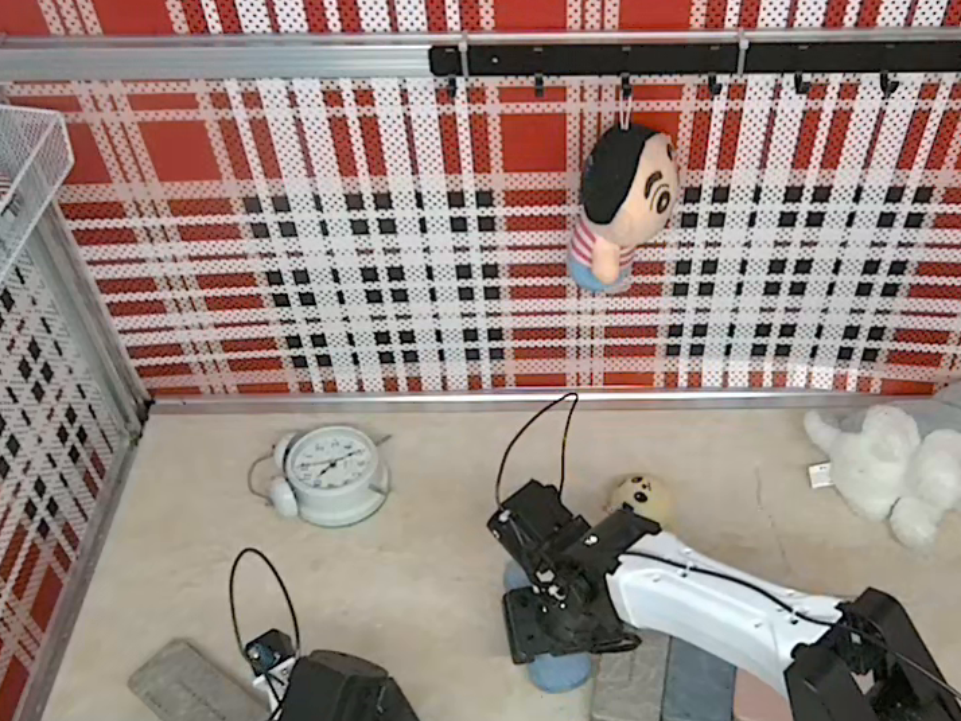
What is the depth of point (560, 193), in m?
1.060
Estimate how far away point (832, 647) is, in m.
0.621
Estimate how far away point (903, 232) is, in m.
1.110
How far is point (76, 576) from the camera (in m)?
1.131
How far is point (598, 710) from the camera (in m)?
0.940
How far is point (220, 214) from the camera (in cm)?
107.2
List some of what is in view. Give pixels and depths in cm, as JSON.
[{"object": "grey marble teal-lined case", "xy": [203, 697], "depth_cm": 94.6}, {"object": "white plush toy", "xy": [909, 466], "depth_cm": 105.7}, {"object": "cartoon boy doll", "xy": [629, 168], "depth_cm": 92.1}, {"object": "white alarm clock", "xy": [315, 474], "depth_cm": 111.0}]
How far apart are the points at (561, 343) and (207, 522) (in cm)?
47.7
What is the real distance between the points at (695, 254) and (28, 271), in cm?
73.2
